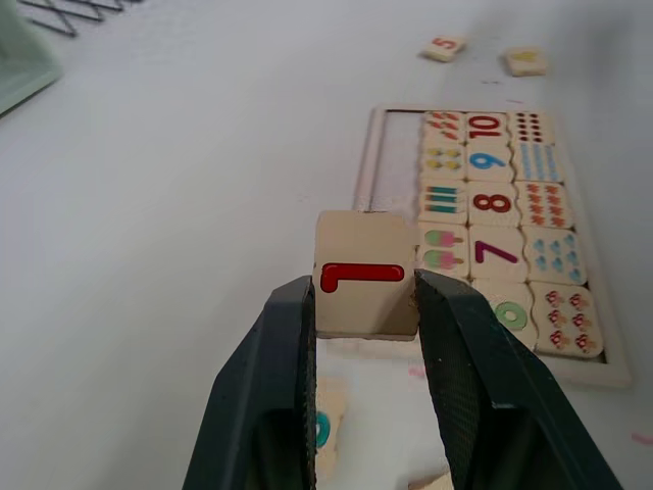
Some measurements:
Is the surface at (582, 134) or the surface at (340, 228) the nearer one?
the surface at (340, 228)
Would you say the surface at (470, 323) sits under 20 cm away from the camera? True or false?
true
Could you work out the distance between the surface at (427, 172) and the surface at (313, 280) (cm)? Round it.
18 cm
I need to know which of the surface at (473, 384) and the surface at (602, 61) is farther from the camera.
the surface at (602, 61)
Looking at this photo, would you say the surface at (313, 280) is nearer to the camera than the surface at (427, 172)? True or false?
true
